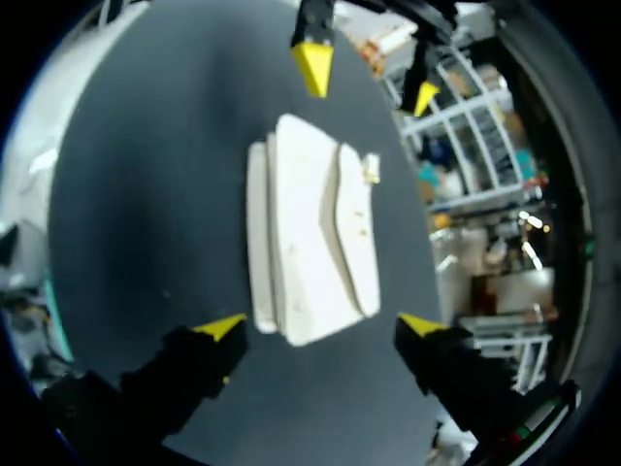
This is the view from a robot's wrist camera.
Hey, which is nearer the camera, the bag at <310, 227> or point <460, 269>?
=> the bag at <310, 227>
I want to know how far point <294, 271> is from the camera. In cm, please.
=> 15.7 cm
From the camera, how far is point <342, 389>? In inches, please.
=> 9.1 in
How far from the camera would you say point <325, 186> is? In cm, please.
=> 19.4 cm
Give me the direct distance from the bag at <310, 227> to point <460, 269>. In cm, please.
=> 442.1 cm
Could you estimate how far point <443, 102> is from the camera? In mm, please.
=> 2474 mm
